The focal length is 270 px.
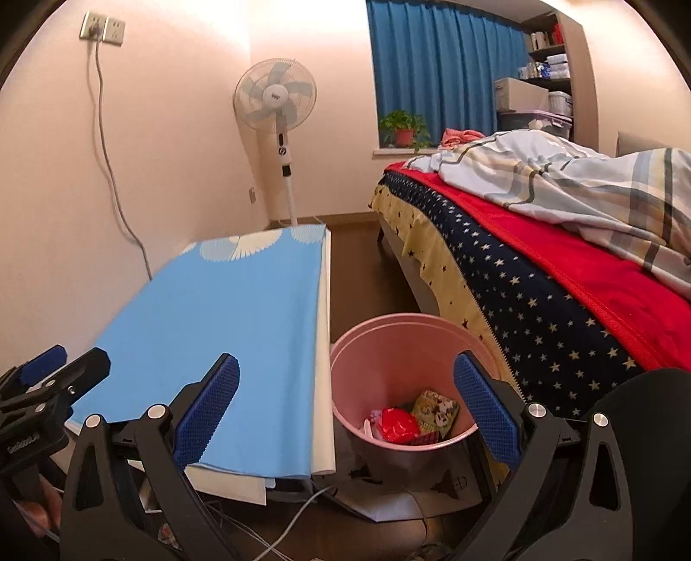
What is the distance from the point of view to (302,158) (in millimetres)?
1547

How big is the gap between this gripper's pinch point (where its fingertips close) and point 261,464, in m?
0.175

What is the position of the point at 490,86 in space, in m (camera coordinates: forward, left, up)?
(1.689, -1.367, 1.855)

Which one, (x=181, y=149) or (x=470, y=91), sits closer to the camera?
(x=181, y=149)

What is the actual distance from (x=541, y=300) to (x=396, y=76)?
93.23 inches

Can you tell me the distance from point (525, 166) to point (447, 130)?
1849mm

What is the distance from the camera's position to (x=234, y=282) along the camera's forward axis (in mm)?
527

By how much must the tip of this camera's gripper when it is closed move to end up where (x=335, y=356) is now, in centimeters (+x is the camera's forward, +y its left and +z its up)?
(26.0, 1.5, -7.2)

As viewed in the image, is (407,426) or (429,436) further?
(407,426)

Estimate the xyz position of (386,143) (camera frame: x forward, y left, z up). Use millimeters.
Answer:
(1714, -300, 1008)

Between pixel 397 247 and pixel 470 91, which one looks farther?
pixel 470 91

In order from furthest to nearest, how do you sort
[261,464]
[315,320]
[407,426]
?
[407,426] > [315,320] > [261,464]

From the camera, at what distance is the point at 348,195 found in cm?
170.1

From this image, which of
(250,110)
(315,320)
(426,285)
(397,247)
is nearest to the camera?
(315,320)

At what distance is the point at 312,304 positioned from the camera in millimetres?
413

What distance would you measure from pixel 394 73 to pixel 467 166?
1891 mm

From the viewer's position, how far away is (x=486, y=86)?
170.3 cm

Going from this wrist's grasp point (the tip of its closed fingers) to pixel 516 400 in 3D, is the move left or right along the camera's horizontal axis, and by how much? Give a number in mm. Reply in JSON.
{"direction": "right", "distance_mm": 56}

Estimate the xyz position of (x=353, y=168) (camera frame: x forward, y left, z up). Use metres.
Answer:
(1.610, -0.057, 0.749)

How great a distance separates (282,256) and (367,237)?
1019mm

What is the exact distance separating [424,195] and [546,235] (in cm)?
36.5

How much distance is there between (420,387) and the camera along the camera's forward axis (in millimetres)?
480

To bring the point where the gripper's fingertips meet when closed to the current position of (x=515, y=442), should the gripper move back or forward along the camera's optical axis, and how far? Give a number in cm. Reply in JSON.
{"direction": "back", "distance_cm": 7.4}

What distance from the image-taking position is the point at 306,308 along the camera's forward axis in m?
0.405

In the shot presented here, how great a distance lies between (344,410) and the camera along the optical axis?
43.7cm

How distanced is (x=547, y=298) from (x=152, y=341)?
57.6 centimetres

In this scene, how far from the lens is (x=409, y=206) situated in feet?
2.407
